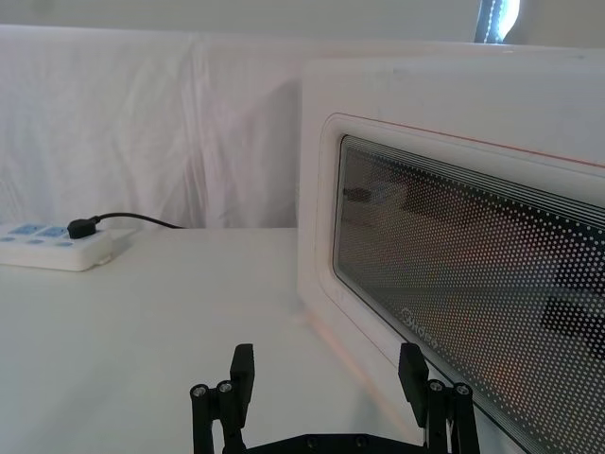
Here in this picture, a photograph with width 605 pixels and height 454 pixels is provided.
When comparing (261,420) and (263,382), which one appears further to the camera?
(263,382)

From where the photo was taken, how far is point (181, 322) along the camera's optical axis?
380 millimetres

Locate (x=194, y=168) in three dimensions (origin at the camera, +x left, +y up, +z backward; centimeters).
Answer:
(19.6, 10.2, -65.8)

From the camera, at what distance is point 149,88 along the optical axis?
0.61m

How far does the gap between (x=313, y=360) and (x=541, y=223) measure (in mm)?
228

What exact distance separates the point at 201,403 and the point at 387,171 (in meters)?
0.18

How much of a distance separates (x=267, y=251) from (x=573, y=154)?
44.2 cm

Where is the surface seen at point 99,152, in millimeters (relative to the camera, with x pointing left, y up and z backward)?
(350, 126, -632)

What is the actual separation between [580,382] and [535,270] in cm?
4.9

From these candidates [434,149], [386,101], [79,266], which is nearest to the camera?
[434,149]

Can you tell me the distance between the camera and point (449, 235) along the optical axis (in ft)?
0.70

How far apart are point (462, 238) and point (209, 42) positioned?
21.59 inches

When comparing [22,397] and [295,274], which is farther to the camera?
[295,274]

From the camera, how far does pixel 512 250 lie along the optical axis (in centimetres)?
17.8

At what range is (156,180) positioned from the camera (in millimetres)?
658

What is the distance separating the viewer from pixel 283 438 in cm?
25.6

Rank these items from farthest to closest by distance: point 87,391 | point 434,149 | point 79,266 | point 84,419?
point 79,266 > point 87,391 > point 84,419 > point 434,149

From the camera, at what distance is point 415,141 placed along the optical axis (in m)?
0.22

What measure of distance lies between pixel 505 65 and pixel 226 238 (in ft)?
1.59

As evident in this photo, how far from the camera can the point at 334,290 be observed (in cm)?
33.8

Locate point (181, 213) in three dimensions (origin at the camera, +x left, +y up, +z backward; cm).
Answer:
(22.6, 2.5, -68.3)

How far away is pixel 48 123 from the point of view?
60.9cm

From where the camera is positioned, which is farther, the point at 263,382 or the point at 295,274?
the point at 295,274
